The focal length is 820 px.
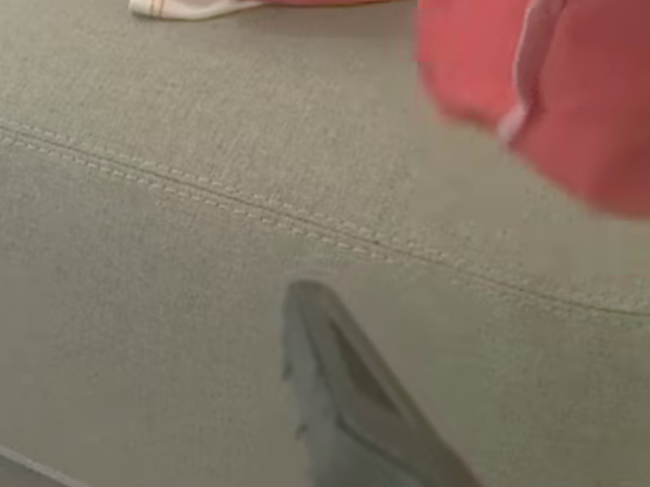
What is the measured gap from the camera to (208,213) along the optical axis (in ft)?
1.246

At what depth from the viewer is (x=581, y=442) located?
1.235ft

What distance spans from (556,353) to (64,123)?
0.819ft

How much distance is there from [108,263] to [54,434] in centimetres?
13.7

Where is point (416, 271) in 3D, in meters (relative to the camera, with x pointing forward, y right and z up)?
(0.366, 0.037, -0.012)

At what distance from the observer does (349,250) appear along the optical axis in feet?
1.214

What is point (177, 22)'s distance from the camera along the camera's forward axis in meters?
0.437

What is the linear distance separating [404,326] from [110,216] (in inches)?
5.76

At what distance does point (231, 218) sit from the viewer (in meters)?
0.378

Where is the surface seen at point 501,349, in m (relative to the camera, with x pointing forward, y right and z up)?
(0.366, 0.071, -0.044)

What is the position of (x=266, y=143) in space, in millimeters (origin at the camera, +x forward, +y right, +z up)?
(392, -29, 48)

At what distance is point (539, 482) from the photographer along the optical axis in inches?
15.11

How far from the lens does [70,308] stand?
0.410 m

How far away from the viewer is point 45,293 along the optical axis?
0.412 m

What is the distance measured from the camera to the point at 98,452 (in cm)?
45.9
